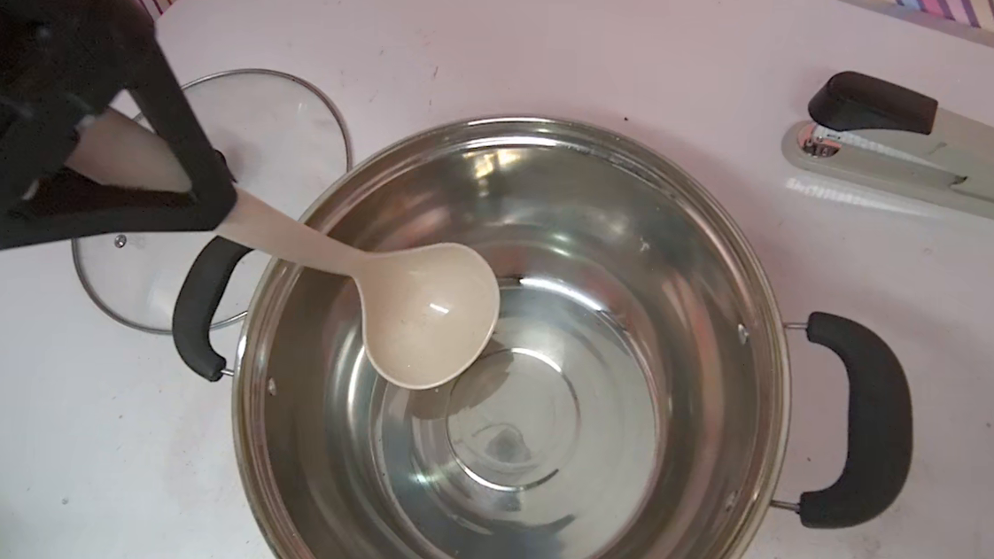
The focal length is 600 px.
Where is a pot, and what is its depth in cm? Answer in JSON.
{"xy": [506, 521], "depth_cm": 36.5}
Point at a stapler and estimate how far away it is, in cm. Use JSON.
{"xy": [878, 137], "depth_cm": 38.5}
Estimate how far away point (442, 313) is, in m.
0.38
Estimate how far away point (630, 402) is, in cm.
37.8
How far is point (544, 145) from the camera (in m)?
0.34
